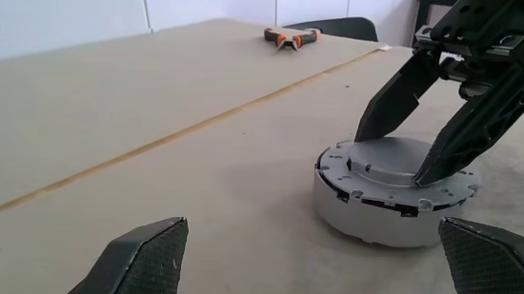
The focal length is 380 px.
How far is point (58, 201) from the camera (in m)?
0.25
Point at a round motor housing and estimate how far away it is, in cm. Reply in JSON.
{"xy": [368, 196], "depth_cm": 20.2}
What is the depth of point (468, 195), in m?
0.20
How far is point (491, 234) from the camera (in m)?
0.08
